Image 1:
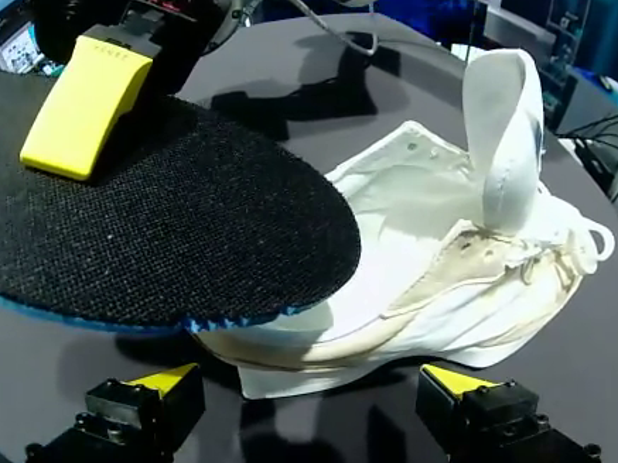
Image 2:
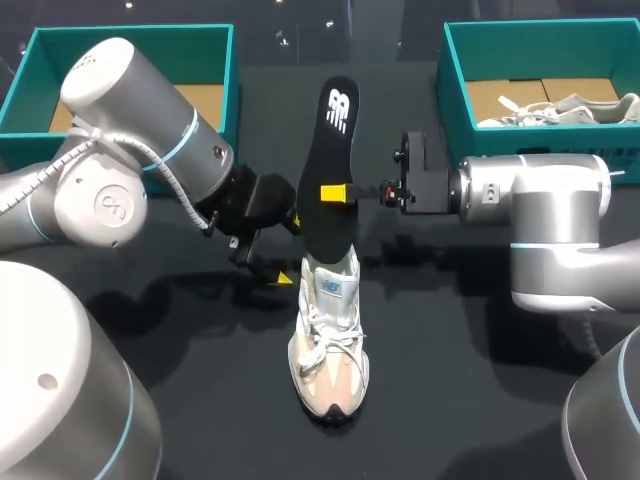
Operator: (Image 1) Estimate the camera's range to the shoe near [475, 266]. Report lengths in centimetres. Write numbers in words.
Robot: Ten centimetres.
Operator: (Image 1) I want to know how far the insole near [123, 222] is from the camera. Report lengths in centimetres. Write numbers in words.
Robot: Six centimetres.
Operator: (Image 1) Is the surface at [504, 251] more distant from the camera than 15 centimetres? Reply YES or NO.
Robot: NO.
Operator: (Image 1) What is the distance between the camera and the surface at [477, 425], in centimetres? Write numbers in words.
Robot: Six centimetres.
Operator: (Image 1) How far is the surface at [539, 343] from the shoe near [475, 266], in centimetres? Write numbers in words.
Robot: Fourteen centimetres.
